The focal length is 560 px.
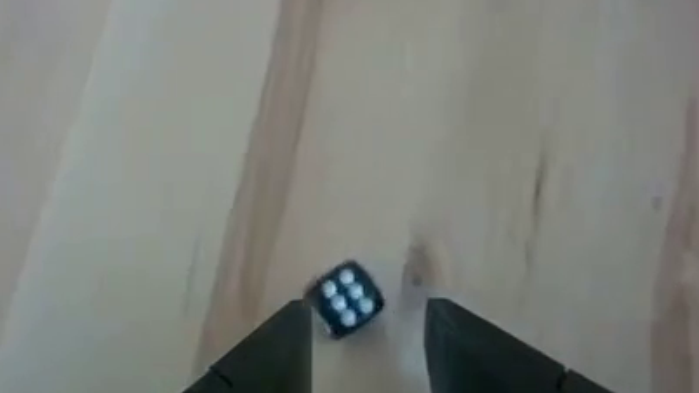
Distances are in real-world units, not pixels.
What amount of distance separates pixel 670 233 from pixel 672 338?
0.027m

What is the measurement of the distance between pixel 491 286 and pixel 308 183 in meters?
0.052

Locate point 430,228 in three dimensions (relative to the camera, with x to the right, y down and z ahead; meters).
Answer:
(0.020, 0.008, 0.142)

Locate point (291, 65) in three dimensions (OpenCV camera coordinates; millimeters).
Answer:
(-16, -34, 149)

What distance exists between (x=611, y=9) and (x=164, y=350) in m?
0.154

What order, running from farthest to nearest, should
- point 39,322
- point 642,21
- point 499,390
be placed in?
point 642,21 → point 39,322 → point 499,390

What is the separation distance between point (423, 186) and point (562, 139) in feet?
0.135

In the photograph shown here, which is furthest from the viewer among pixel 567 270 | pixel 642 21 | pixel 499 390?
pixel 642 21

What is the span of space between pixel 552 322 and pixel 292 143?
78 mm

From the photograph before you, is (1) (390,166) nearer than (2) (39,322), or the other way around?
(2) (39,322)

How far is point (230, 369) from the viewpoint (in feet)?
0.237

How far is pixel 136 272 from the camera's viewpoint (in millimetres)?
129

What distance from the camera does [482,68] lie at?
157mm

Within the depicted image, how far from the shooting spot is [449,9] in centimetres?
16.1

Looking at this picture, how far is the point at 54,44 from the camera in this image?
0.142 metres

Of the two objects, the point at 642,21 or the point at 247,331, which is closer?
the point at 247,331

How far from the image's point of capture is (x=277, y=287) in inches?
5.21

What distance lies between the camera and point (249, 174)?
139 millimetres

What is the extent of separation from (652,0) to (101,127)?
15.9 centimetres

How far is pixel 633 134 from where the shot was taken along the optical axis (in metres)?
0.158

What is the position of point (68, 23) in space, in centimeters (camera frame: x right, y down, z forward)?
(-7.3, -4.5, 14.4)

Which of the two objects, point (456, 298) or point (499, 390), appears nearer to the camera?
point (499, 390)

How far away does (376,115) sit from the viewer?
14.9 cm
